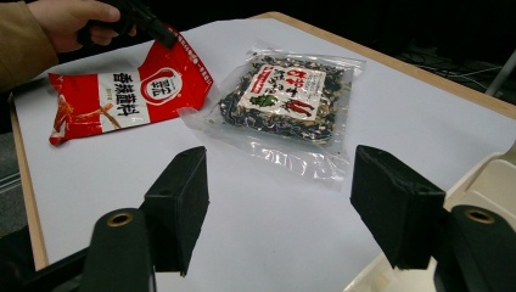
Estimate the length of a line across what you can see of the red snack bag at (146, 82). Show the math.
True span ~ 20.3 cm
Edge pixels: (54, 118), (201, 61)
Span in pixels = sqrt((201 - 54)**2 + (118 - 61)**2) = 158 px
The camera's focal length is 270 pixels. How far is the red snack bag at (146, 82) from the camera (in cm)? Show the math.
Depth = focal length * true span / span in pixels = 270 * 20.3 / 158 = 34.7 cm
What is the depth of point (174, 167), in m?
0.08
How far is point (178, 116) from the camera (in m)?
0.35
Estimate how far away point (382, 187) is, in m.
0.08
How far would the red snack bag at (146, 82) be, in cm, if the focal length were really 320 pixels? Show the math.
Depth = focal length * true span / span in pixels = 320 * 20.3 / 158 = 41.1 cm
